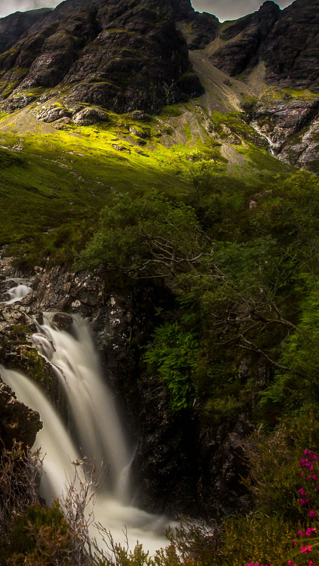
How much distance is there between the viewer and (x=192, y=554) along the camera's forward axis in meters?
6.50

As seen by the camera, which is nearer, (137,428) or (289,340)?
(289,340)

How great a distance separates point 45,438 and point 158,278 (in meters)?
10.7

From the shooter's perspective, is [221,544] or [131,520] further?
[131,520]

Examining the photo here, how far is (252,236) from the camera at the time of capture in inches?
811

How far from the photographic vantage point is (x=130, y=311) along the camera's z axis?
18.7 m

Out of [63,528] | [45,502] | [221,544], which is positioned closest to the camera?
[63,528]

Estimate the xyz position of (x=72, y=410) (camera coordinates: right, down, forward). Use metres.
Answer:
(-4.00, 5.86, 14.71)

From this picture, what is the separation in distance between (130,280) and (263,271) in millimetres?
8423

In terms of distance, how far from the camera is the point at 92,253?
19282mm

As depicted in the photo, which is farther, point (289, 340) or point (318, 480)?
point (289, 340)

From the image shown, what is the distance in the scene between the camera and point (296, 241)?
1487cm

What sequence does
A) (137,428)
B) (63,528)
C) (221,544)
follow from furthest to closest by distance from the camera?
(137,428) → (221,544) → (63,528)

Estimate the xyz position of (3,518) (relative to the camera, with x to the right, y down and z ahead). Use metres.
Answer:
(-2.78, 4.20, 5.70)

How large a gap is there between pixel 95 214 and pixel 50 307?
1188cm

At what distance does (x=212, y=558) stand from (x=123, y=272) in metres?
15.3

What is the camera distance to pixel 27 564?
4.65m

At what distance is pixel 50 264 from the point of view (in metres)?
24.5

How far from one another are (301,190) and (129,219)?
11796 millimetres

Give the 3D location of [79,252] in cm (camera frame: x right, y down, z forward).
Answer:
(-576, -221, 2303)

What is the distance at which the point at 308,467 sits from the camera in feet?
19.8

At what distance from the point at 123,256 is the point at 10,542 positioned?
15.1m

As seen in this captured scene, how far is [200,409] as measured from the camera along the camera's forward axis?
522 inches
